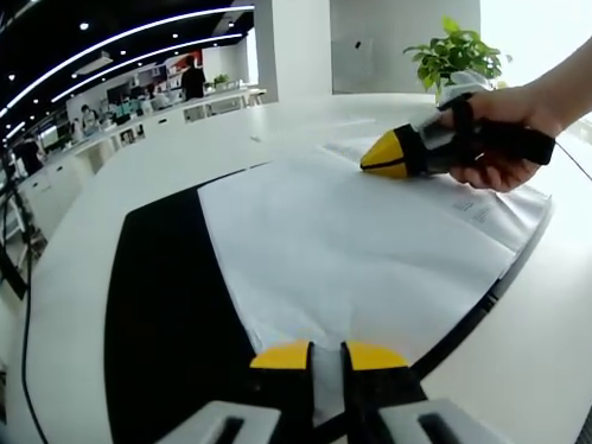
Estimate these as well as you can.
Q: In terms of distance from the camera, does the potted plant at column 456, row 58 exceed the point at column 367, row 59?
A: no
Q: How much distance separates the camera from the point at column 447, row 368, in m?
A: 0.094 metres
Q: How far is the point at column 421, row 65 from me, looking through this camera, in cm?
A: 70.3 centimetres
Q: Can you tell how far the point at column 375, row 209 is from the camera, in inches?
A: 8.3 inches
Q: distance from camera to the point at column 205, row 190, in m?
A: 0.299 metres
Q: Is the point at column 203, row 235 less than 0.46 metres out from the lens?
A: yes
